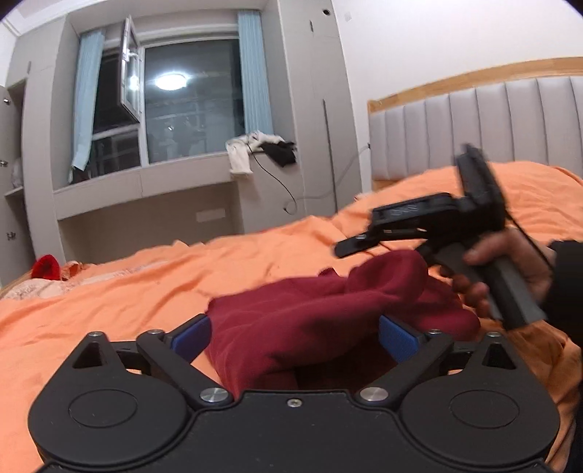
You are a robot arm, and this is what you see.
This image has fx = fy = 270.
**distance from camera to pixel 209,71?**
I'd say 7.2 feet.

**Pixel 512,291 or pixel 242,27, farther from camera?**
Pixel 242,27 is more distant.

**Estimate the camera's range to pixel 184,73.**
Around 6.9 feet.

